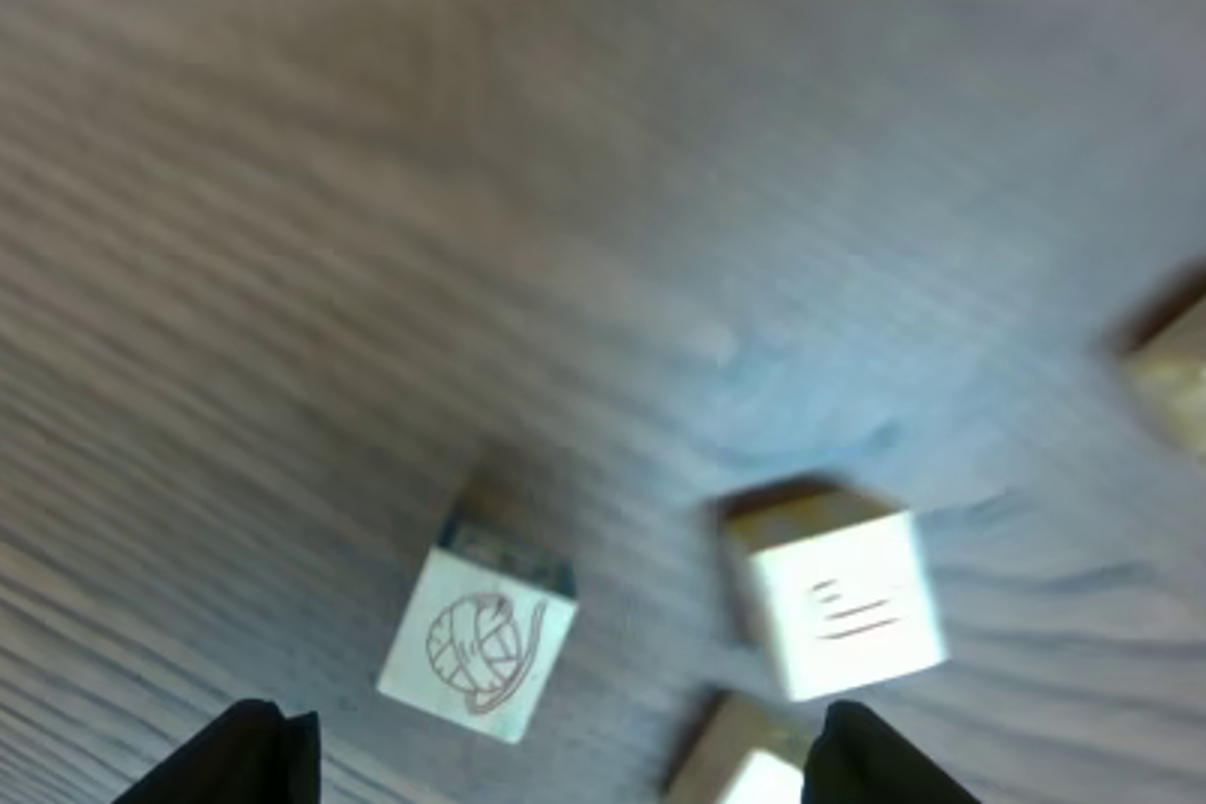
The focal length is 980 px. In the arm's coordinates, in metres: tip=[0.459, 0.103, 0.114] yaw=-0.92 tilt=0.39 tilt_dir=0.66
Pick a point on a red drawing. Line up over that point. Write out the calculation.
Red drawing: at (481, 652)
Where the gripper would land: (525, 554)
Gap right in the image ≈ -0.008 m
Gap up in the image ≈ -0.017 m
Image right, in the arm's axes = (cos(yaw), sin(yaw)) = (cos(-0.92), sin(-0.92)) = (0.606, -0.796)
Image up, in the arm's axes = (-sin(yaw), cos(yaw)) = (0.796, 0.606)
Move = gap right * image right + gap up * image up = -0.008 * (0.606, -0.796) + (-0.017) * (0.796, 0.606) = (-0.018, -0.004) m
New position = tip + move = (0.459, 0.103) + (-0.018, -0.004) = (0.441, 0.099) m
Distance to move = sqrt((-0.018)^2 + (-0.004)^2) = 0.018 m
Lined up to begin with (within 0.02 m)? 0.018 < 0.02, so yes
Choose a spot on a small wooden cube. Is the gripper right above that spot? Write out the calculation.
Small wooden cube: at (496, 595)
Where the gripper would land: (525, 554)
Gap right in the image ≈ -0.006 m
Gap up in the image ≈ -0.006 m
Image right, in the arm's axes = (cos(yaw), sin(yaw)) = (cos(-0.92), sin(-0.92)) = (0.606, -0.796)
Image up, in the arm's axes = (-sin(yaw), cos(yaw)) = (0.796, 0.606)
Move = gap right * image right + gap up * image up = -0.006 * (0.606, -0.796) + (-0.006) * (0.796, 0.606) = (-0.008, 0.001) m
New position = tip + move = (0.459, 0.103) + (-0.008, 0.001) = (0.451, 0.104) m
Distance to move = sqrt((-0.008)^2 + 0.001^2) = 0.008 m
Lined up (within 0.02 m)? 0.008 < 0.02, so yes
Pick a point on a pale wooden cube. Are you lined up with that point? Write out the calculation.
Pale wooden cube: at (736, 796)
Where the gripper would land: (525, 554)
Gap right in the image ≈ 0.041 m
Gap up in the image ≈ -0.044 m
Image right, in the arm's axes = (cos(yaw), sin(yaw)) = (cos(-0.92), sin(-0.92)) = (0.606, -0.796)
Image up, in the arm's axes = (-sin(yaw), cos(yaw)) = (0.796, 0.606)
Move = gap right * image right + gap up * image up = 0.041 * (0.606, -0.796) + (-0.044) * (0.796, 0.606) = (-0.010, -0.059) m
New position = tip + move = (0.459, 0.103) + (-0.010, -0.059) = (0.449, 0.044) m
Distance to move = sqrt((-0.010)^2 + (-0.059)^2) = 0.060 m
Lined up (within 0.02 m)? 0.060 >= 0.02, so no
